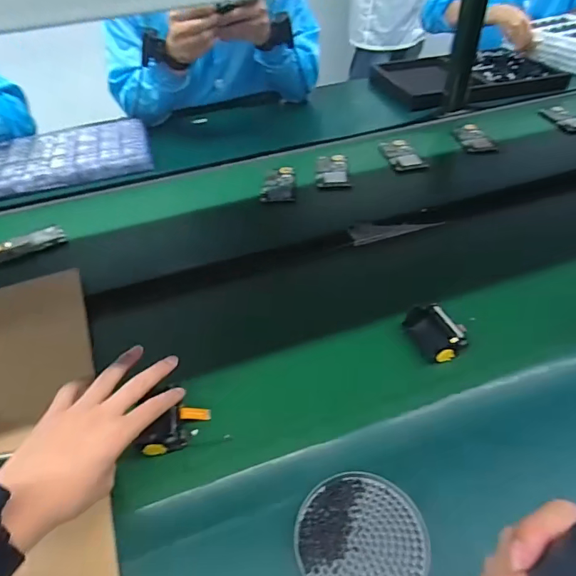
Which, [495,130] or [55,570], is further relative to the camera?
[495,130]

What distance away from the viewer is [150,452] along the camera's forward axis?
464mm

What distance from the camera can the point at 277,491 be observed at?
436 mm

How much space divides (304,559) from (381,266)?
46.5 centimetres

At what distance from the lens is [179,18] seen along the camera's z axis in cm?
80.3

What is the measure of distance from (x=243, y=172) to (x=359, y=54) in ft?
4.729

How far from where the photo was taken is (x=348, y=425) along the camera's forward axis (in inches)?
21.05

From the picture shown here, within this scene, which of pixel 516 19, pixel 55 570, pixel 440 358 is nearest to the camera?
pixel 55 570

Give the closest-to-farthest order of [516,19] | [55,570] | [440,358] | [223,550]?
1. [55,570]
2. [223,550]
3. [440,358]
4. [516,19]

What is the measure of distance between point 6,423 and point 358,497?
1.368ft

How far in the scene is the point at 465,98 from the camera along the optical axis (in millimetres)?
1037

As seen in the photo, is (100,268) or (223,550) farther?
(100,268)

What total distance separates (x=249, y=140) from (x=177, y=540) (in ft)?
3.148

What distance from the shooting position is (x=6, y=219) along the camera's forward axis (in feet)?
2.919

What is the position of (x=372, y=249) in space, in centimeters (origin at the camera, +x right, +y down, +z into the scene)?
(14.1, -6.3, 73.3)

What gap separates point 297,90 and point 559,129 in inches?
24.37

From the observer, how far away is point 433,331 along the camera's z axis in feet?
1.855

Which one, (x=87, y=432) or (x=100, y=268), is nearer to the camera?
(x=87, y=432)

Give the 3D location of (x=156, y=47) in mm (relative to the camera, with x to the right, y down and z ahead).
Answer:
(-262, -480, 878)

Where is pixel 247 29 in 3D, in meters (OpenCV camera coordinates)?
(-0.079, -0.500, 0.852)

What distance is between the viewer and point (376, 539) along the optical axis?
39.5cm

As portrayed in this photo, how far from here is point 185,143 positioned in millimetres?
1078

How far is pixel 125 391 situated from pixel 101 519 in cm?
11.7
